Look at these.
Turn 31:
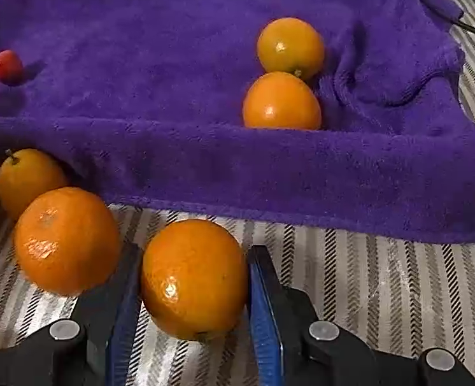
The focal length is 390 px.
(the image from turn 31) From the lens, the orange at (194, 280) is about 0.100 m away.
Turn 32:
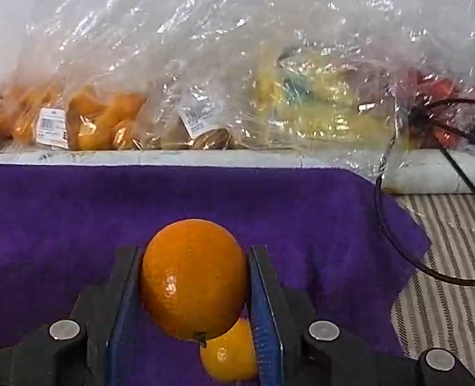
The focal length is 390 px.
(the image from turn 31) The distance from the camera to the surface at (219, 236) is 0.111 m.
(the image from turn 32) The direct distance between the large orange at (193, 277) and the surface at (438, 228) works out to 0.221 m.
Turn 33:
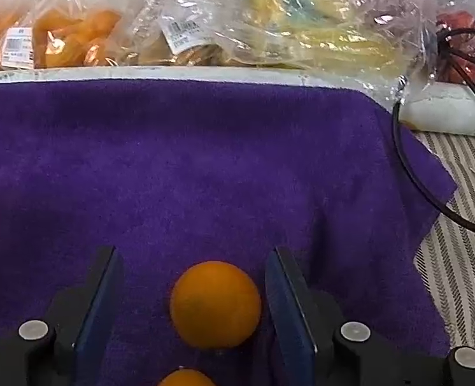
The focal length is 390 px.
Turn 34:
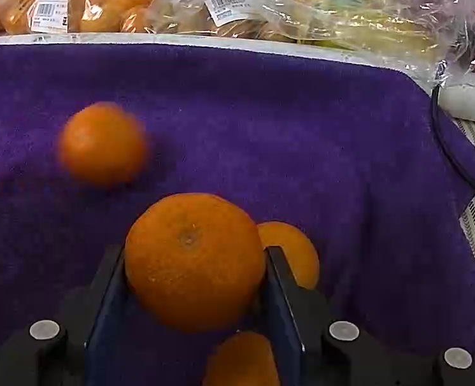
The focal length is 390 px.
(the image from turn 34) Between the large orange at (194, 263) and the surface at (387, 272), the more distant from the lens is the surface at (387, 272).
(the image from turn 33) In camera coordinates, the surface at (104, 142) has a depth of 0.230 m.
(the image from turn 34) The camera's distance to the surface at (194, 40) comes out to 0.230 m.
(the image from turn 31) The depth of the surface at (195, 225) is 0.113 m.
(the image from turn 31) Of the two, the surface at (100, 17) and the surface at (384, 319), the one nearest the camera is the surface at (384, 319).
